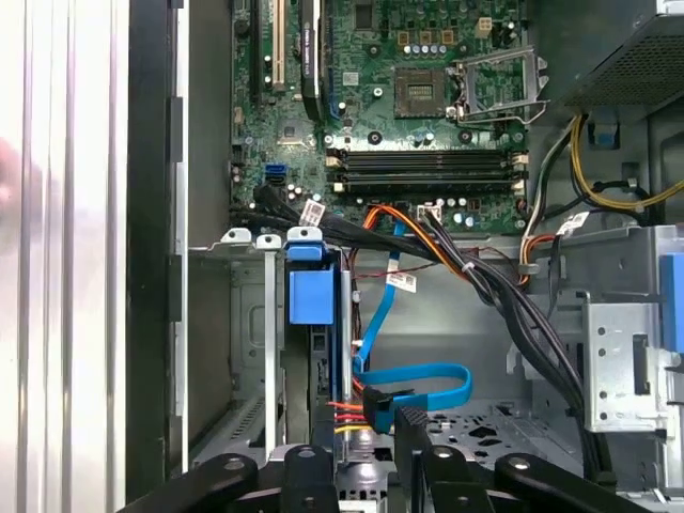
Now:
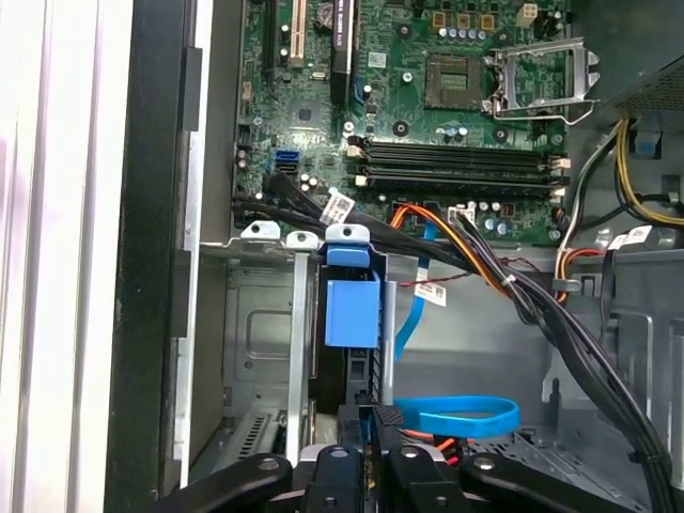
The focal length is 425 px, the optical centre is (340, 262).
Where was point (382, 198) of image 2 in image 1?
[359, 201]
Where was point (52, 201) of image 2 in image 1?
[80, 220]
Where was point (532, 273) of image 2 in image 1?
[501, 260]
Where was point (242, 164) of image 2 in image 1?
[236, 178]
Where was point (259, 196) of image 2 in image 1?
[252, 205]
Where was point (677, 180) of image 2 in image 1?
[636, 166]
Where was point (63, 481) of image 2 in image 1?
[101, 459]
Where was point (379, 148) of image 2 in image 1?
[356, 156]
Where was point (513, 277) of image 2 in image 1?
[472, 264]
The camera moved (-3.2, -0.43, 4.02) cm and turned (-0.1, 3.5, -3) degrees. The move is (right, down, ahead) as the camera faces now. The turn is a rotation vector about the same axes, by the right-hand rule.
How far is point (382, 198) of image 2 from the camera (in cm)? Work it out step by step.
Match in image 1: (359, 201)
Lens distortion: small
Corrected for the turn = (359, 201) rotated by (0.1, -3.5, 3) degrees = (336, 201)
Shift in x = 336 - 382 = -46 px
Pixels from centre = 336 - 340 = -4 px
Depth = (focal length * move right - pixels from centre * move ahead) / shift = (425 * (-3.2) - (-4) * 4.02) / (-46) = (-1360 - (-16.08)) / (-46) = -1343.92 / (-46) = 29.2 cm
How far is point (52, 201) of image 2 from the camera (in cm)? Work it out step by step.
Match in image 1: (80, 220)
Lens distortion: small
Corrected for the turn = (80, 220) rotated by (0.1, -3.5, 3) degrees = (46, 203)
Shift in x = 46 - 52 = -6 px, too small to triangulate
Depth by eye ~ 32.0 cm
